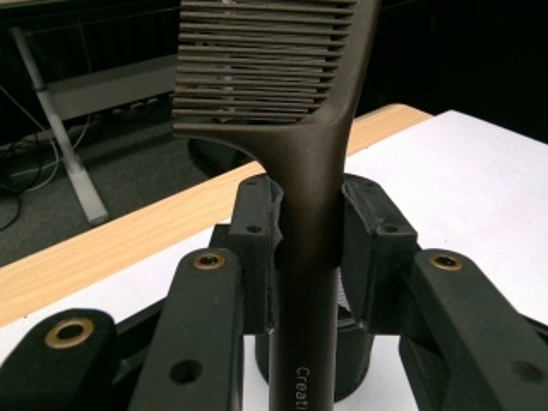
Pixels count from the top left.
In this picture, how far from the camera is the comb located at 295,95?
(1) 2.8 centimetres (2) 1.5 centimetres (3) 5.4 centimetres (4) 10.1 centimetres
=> (4) 10.1 centimetres
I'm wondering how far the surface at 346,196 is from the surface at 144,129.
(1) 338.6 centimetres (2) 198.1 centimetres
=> (2) 198.1 centimetres
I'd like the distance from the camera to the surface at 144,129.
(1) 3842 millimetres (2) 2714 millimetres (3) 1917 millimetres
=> (3) 1917 millimetres
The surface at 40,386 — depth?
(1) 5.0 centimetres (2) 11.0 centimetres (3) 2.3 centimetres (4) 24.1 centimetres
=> (1) 5.0 centimetres
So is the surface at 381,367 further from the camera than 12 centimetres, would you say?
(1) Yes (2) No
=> (1) Yes
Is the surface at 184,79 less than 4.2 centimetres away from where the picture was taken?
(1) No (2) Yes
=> (1) No
